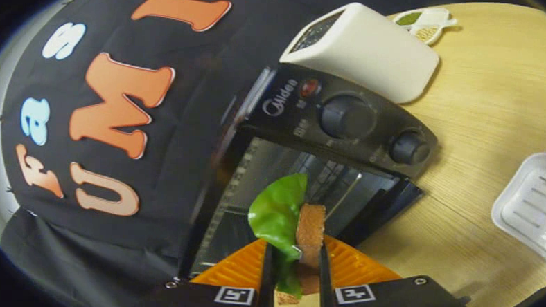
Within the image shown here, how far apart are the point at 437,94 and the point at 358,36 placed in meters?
0.122

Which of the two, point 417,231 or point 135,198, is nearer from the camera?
point 417,231

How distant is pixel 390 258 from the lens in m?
0.192

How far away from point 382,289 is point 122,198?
97.4cm

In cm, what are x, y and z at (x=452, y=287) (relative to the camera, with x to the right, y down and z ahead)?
(15.2, 13.4, 11.3)

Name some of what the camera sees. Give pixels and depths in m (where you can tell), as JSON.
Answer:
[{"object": "black toaster oven", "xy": [358, 117], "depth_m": 0.138}, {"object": "food", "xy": [296, 227]}, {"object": "wooden table", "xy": [511, 96]}, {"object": "wire rack", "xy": [333, 196]}, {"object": "white box-shaped appliance", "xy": [368, 52], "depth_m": 0.197}]

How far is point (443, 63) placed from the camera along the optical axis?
203 millimetres

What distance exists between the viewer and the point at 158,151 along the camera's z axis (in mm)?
705

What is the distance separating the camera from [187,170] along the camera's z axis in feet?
2.486

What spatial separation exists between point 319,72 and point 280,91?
28 mm

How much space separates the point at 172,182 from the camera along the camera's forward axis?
77.1cm

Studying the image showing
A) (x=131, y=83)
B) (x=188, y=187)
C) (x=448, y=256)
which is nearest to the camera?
(x=448, y=256)

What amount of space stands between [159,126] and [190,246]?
0.591m

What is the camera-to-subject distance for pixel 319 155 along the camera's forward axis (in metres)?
0.163

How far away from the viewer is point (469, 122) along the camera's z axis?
0.160m

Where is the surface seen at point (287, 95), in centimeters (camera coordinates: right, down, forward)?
(0.9, -4.1, 13.5)

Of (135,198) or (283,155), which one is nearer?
(283,155)

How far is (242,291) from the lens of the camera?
7.3cm
